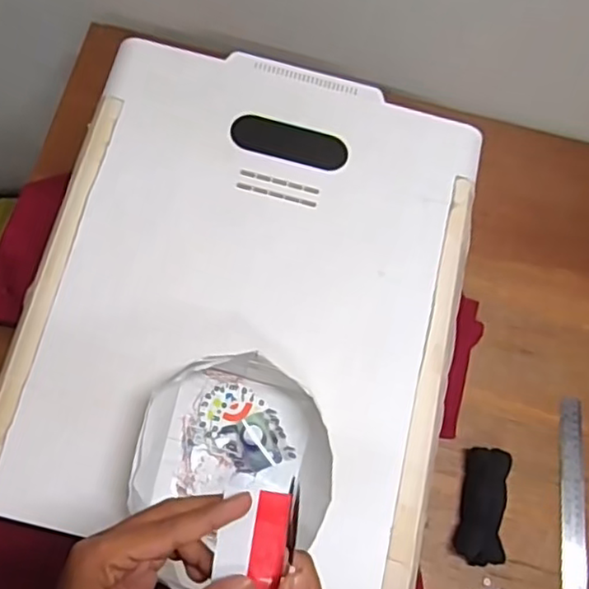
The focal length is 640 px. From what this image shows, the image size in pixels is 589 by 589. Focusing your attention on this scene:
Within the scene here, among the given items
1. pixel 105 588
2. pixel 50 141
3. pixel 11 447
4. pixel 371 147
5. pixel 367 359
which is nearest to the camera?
pixel 105 588

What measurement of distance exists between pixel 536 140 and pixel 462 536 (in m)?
0.566

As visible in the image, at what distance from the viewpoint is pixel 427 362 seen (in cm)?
61.5

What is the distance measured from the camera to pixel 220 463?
544 mm

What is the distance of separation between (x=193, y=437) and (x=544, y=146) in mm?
687

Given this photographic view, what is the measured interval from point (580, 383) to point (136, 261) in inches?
22.59

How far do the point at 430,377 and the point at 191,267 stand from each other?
0.253m

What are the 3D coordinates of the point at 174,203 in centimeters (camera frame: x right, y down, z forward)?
(-12.1, -9.1, 63.9)

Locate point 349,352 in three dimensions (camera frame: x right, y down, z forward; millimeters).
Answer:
(53, 56, 620)

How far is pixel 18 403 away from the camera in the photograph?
544mm

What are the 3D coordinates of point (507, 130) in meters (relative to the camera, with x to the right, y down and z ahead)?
(0.301, -0.231, 0.951)

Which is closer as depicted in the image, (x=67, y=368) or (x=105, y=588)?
(x=105, y=588)

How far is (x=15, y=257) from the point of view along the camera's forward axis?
75.2 centimetres

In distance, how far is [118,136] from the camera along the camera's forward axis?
2.135 ft

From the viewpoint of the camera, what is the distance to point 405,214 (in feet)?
2.189

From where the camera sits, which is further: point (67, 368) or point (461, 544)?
point (461, 544)

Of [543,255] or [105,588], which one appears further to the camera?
[543,255]

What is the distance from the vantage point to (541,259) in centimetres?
87.6

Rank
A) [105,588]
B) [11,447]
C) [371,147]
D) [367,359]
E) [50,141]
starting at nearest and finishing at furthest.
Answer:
1. [105,588]
2. [11,447]
3. [367,359]
4. [371,147]
5. [50,141]

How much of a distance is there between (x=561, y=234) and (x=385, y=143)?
34.3cm

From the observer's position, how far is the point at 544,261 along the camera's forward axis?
2.873ft

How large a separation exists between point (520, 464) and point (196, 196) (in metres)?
0.493

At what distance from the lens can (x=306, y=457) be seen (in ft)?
1.813
